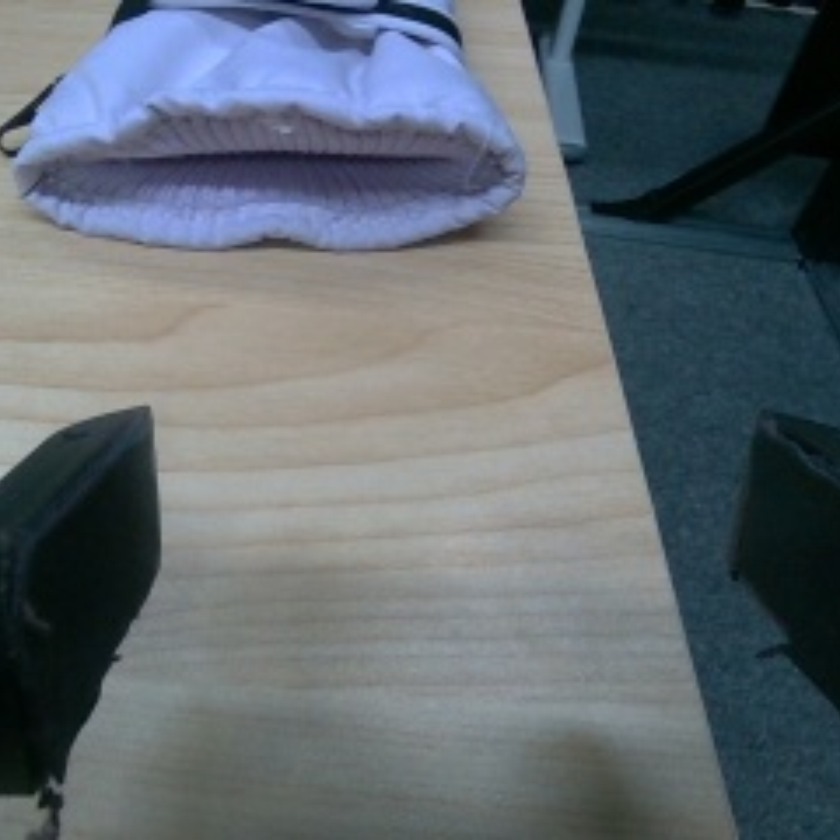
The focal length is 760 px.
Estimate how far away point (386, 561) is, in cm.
13.0
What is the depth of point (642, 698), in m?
0.119
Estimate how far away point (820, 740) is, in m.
0.729
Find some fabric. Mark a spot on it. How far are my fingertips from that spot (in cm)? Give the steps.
Where the fingertips would meet: at (429, 477), depth: about 11.2 cm
Fabric: at (253, 120), depth: about 16.4 cm
Forward = object depth - fingertip depth = 16.4 - 11.2 = 5.2 cm
Right of the fingertips: about -3.4 cm
Down from the fingertips: about -7.3 cm
Total distance = sqrt(forward^2 + right^2 + down^2) = sqrt(5.2^2 + (-3.4)^2 + (-7.3)^2) = 9.6 cm
